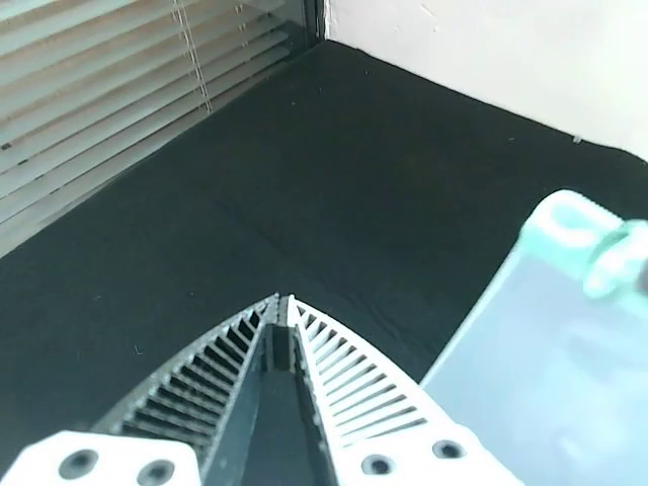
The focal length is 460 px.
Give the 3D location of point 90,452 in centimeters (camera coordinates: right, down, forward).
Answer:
(-3.6, 3.3, 7.1)

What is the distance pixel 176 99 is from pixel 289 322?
47.1cm

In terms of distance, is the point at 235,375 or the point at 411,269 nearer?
the point at 235,375

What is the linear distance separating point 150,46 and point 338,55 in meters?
0.24

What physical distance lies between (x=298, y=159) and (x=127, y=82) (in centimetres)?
19.1

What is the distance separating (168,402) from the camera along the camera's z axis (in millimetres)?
90

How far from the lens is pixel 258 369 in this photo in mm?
117

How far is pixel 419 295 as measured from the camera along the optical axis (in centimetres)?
37.7

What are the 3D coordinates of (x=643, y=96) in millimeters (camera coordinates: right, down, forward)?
(284, -130, 405)

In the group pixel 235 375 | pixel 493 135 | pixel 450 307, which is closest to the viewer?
pixel 235 375

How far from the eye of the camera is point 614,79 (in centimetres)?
41.3

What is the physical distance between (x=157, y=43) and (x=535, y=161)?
0.40m

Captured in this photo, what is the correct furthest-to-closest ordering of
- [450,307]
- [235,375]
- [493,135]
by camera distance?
1. [493,135]
2. [450,307]
3. [235,375]

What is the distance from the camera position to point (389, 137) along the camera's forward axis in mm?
496

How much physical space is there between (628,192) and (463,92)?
8.05 inches

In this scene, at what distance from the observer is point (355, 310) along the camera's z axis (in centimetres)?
37.2

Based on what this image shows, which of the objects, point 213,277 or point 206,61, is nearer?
point 213,277

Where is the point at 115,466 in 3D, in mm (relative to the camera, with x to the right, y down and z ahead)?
(-31, 33, 68)

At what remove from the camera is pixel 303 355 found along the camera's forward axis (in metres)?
0.11

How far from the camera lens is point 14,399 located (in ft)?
1.12

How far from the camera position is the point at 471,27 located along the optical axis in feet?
1.55

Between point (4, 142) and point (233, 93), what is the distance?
0.834 ft
